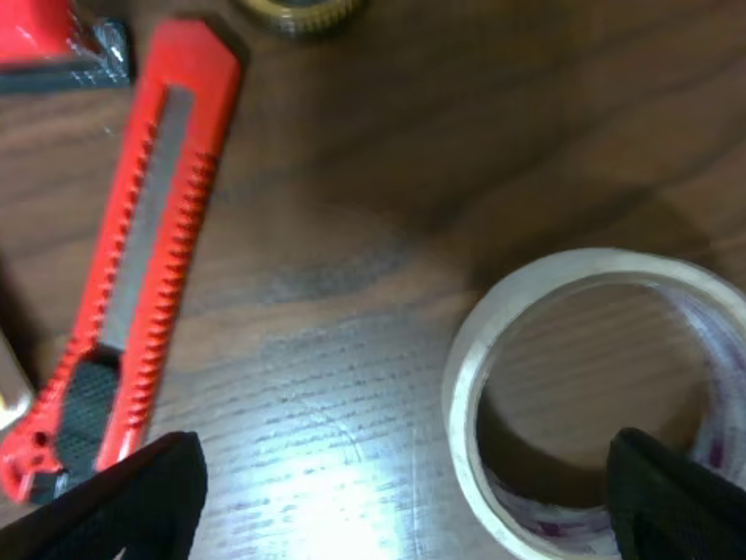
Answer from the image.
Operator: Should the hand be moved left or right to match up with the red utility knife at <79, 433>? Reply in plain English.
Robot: The side of the gripper that the red utility knife at <79, 433> is on is the left.
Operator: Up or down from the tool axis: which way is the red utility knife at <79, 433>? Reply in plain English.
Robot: For pointing at the red utility knife at <79, 433>, the required vertical shift in the gripper's own frame is down.
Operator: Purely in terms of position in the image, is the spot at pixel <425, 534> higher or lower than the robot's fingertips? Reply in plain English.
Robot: The spot at pixel <425, 534> is lower in the image.
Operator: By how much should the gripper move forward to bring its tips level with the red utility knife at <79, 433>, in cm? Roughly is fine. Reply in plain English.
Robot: To be level with the red utility knife at <79, 433>, the gripper must still advance 4 cm.
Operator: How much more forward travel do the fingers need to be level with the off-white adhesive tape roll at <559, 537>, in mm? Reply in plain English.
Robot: In the gripper's forward direction, the gap from the tips to the off-white adhesive tape roll at <559, 537> measures 31 mm.
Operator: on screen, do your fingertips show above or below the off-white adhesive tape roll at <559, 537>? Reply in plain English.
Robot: The fingertips appear above the off-white adhesive tape roll at <559, 537> in the picture.
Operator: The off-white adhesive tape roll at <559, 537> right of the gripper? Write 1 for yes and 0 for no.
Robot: 1
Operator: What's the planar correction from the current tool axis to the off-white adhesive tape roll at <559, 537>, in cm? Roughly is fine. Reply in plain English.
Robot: The sideways and vertical offset from the gripper's axis to the off-white adhesive tape roll at <559, 537> is 5 cm to the right and 6 cm down.
